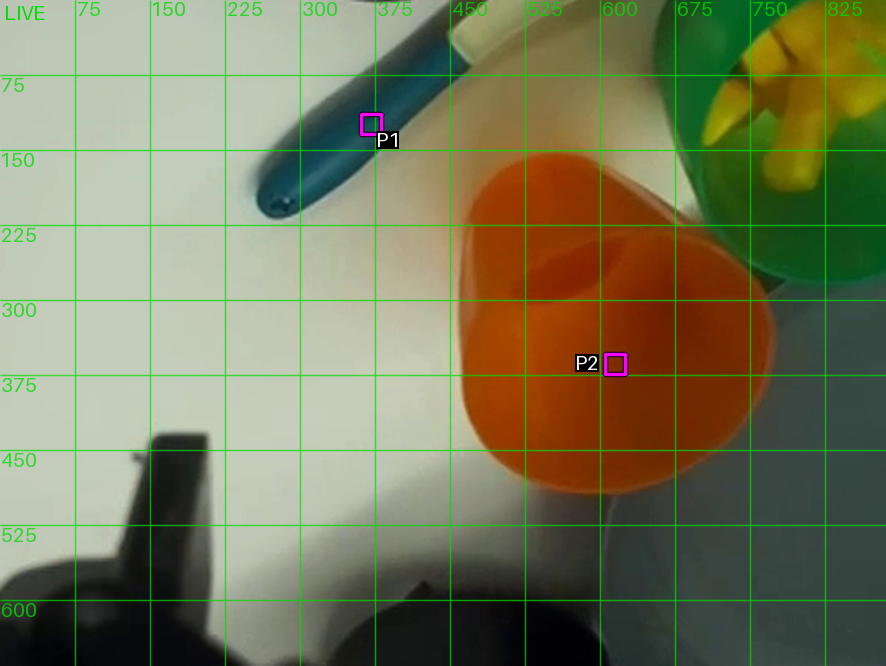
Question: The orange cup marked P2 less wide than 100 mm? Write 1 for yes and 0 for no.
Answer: 1

